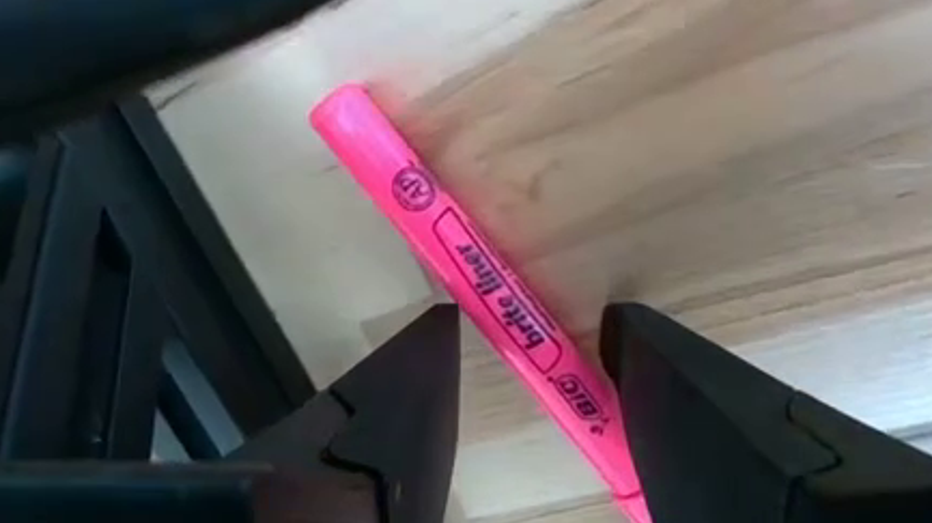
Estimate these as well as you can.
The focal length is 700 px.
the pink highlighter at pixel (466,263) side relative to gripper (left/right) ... Left
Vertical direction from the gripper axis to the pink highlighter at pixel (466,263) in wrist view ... Up
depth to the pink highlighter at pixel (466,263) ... 0.098 m
